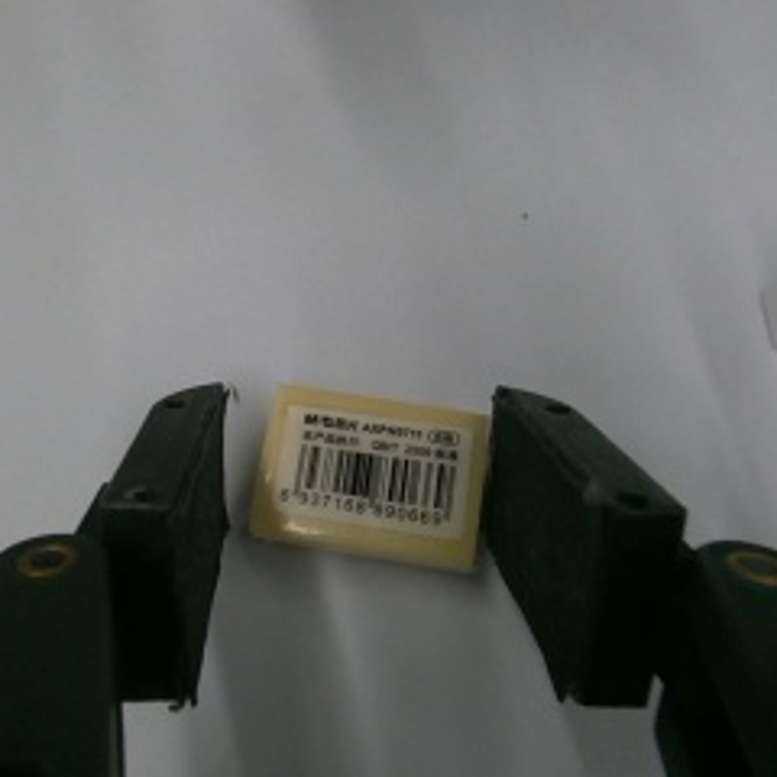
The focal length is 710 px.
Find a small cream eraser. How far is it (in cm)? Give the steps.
Location: (370, 461)
Opposite edges: (262, 459), (480, 494)
Size in pixels = sqrt((480 - 262)^2 + (494 - 459)^2) = 221 px
Actual size: about 3.1 cm
Distance = focal length * actual size / size in pixels = 710 * 3.1 / 221 = 10.0 cm
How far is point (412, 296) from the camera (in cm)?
12.4
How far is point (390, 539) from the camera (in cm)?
9.9
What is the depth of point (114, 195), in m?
0.136
